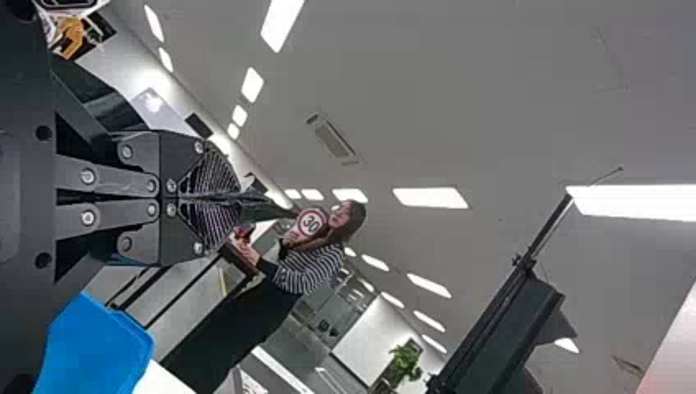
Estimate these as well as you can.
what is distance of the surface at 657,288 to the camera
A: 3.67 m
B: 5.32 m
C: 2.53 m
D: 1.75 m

C

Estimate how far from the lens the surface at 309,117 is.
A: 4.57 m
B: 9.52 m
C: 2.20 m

A

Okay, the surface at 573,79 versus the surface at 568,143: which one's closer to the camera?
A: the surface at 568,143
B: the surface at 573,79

B

